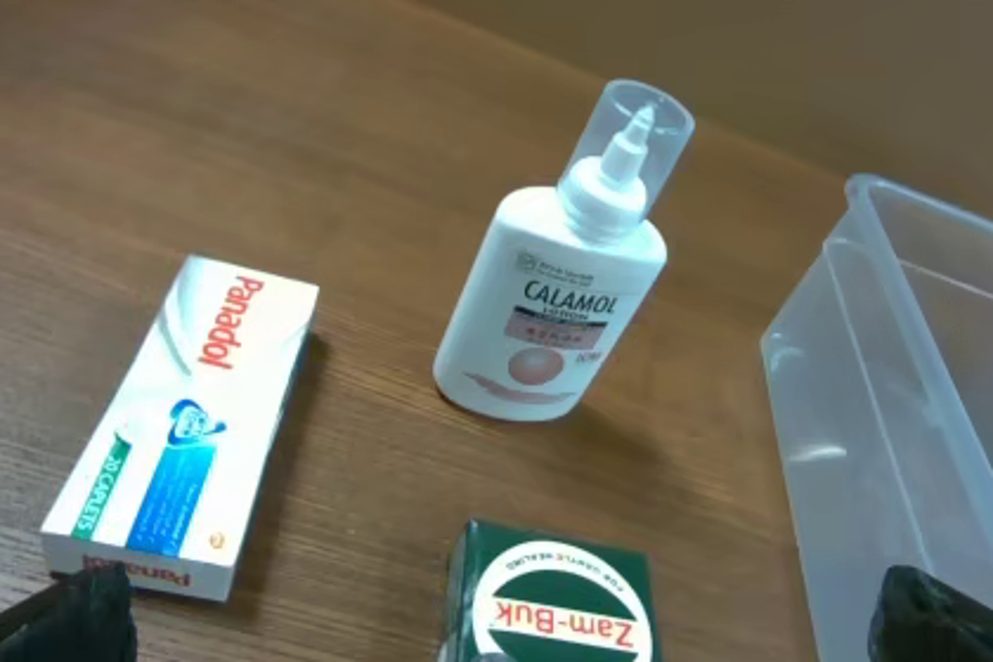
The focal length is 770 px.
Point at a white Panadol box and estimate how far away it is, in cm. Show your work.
Position in the image: (152, 511)
Edges: (108, 406), (265, 453)
Apparent size = sqrt((265 - 108)^2 + (453 - 406)^2) = 164 px
True size: about 4.9 cm
Distance from the camera = focal length * true size / apparent size = 770 * 4.9 / 164 = 23.0 cm
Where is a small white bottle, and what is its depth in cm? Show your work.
Position in the image: (570, 258)
Edges: (497, 209), (641, 300)
Apparent size = sqrt((641 - 497)^2 + (300 - 209)^2) = 170 px
True size: about 6.0 cm
Distance from the camera = focal length * true size / apparent size = 770 * 6.0 / 170 = 27.2 cm
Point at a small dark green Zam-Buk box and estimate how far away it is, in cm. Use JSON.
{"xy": [549, 656], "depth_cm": 22.0}
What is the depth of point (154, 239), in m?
0.32
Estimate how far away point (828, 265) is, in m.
0.34
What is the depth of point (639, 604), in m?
0.24
